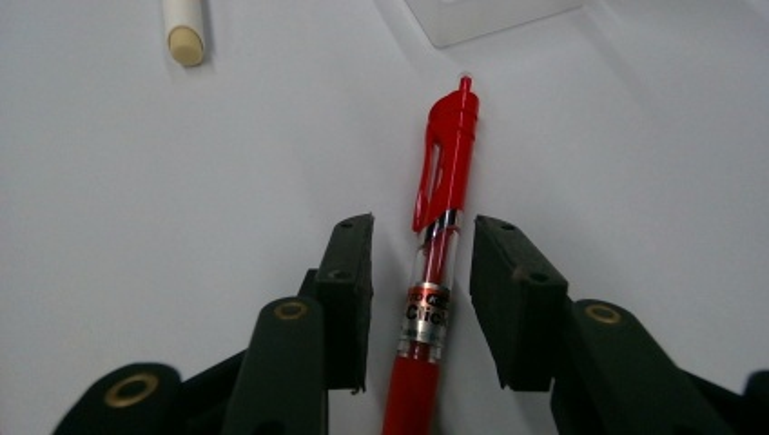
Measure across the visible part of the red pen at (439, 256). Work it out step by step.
Actual size: about 1.1 cm
Edges: (417, 254), (455, 259)
Size in pixels = sqrt((455 - 417)^2 + (259 - 254)^2) = 38 px
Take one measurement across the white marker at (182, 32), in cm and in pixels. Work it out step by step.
Actual size: about 1.2 cm
Edges: (165, 34), (201, 31)
Size in pixels = sqrt((201 - 165)^2 + (34 - 31)^2) = 36 px
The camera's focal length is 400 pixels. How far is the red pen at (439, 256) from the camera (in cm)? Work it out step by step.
Depth = focal length * actual size / size in pixels = 400 * 1.1 / 38 = 11.6 cm
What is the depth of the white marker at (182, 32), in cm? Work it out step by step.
Depth = focal length * actual size / size in pixels = 400 * 1.2 / 36 = 13.3 cm
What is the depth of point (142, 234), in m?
0.120
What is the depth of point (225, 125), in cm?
13.6
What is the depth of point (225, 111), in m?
0.138
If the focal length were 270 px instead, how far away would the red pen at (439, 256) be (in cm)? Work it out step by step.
Depth = focal length * actual size / size in pixels = 270 * 1.1 / 38 = 7.8 cm
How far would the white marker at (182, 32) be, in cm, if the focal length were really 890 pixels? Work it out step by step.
Depth = focal length * actual size / size in pixels = 890 * 1.2 / 36 = 29.7 cm
